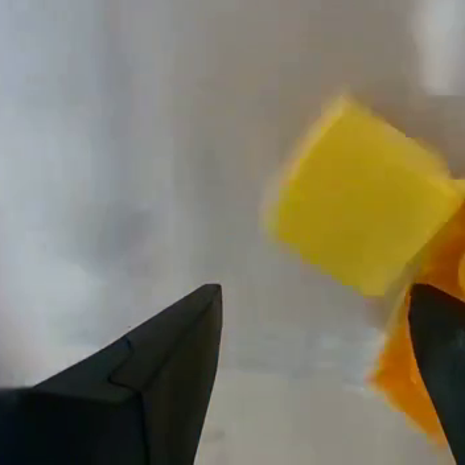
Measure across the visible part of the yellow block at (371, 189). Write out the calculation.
Actual span ≈ 3.5 cm
Opposite edges: (322, 269), (404, 136)
Span in the image = √((404 - 322)² + (269 - 136)²) = 156 px
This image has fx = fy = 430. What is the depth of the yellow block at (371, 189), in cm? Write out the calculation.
Distance = focal length × actual span / span in the image = 430 × 3.5 / 156 = 9.6 cm
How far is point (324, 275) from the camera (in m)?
0.13
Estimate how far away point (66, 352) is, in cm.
16.0
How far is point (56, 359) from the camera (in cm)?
16.2
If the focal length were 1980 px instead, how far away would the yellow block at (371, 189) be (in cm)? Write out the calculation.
Distance = focal length × actual span / span in the image = 1980 × 3.5 / 156 = 44.4 cm
